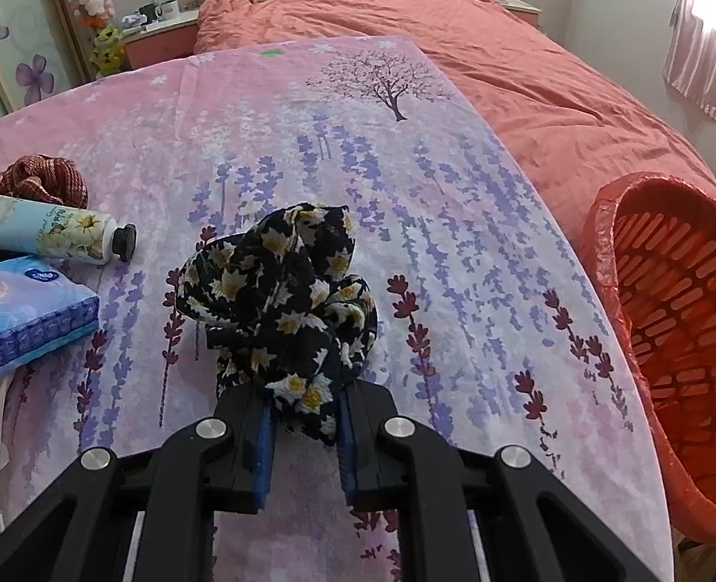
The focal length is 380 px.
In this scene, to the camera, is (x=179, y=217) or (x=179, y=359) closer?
(x=179, y=359)

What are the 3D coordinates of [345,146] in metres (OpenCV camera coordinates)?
(-0.006, -0.082, 0.205)

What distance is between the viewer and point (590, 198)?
0.566 m

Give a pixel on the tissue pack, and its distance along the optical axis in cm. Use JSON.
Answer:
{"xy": [7, 321], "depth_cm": 8.7}

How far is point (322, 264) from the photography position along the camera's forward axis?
0.348 feet

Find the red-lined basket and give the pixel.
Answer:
(692, 330)

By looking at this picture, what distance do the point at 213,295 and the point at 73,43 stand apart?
2380mm

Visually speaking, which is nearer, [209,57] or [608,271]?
[608,271]

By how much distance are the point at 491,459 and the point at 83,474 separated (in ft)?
0.271

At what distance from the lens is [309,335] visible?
0.313 feet

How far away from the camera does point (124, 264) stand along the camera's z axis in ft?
0.496

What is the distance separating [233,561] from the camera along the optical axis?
8.9 cm

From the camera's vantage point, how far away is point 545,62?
986 mm

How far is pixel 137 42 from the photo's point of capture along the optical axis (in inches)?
51.46

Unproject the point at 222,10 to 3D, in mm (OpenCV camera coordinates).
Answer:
(-542, -1195, 1224)

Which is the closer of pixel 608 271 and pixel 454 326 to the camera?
pixel 454 326

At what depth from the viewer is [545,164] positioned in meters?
0.615

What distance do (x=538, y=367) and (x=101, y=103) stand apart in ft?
1.238

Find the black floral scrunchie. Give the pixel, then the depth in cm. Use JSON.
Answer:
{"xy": [291, 306], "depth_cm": 9.7}

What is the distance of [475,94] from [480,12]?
3.111 feet
